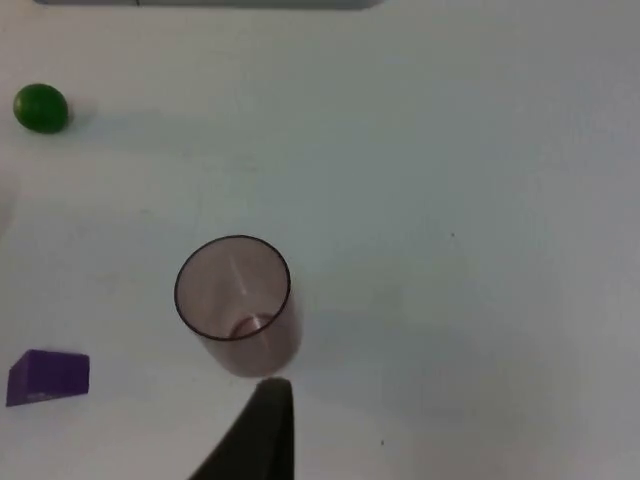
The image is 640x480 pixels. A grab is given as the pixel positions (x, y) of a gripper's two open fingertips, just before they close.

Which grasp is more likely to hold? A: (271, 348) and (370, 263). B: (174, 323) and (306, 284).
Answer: B

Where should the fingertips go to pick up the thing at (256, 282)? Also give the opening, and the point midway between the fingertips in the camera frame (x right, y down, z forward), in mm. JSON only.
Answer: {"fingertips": [[173, 336], [307, 278]], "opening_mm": 90, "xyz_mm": [-48, 31, 381]}

